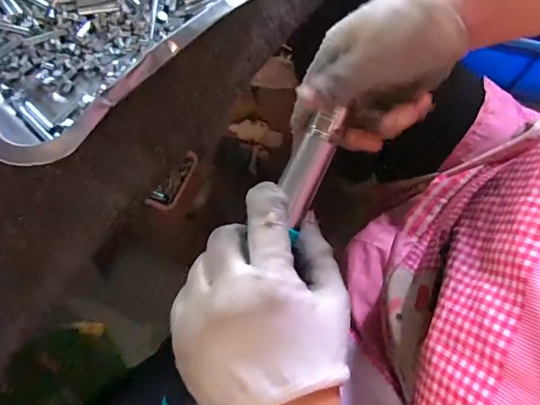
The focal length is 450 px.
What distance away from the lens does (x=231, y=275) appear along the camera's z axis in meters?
0.247

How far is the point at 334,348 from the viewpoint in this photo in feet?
0.789

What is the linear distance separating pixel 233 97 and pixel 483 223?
0.660 feet

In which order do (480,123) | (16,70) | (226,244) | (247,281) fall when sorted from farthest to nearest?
(480,123) > (16,70) > (226,244) > (247,281)

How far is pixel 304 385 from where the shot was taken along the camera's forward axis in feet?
0.750

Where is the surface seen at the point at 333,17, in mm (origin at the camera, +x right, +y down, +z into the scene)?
(58, -168, 389)

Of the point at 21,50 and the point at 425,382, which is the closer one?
the point at 425,382

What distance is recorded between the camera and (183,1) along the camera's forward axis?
0.314m

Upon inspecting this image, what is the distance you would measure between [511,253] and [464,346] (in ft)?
0.171

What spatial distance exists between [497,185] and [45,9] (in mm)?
323

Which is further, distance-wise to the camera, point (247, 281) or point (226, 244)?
point (226, 244)

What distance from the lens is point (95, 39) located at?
1.015ft

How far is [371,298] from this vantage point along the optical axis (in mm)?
448

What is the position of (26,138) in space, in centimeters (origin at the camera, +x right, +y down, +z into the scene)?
(-13.8, -3.8, 26.9)

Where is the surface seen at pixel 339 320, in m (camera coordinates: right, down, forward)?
(0.039, 0.062, 0.250)

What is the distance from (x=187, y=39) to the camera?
0.292 meters

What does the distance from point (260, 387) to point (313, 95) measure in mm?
157

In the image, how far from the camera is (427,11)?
0.785 feet

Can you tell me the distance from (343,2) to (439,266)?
242mm

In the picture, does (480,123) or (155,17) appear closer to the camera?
(155,17)

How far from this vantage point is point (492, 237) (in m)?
0.251

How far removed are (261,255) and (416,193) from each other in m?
0.287

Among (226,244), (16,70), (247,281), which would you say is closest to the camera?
(247,281)
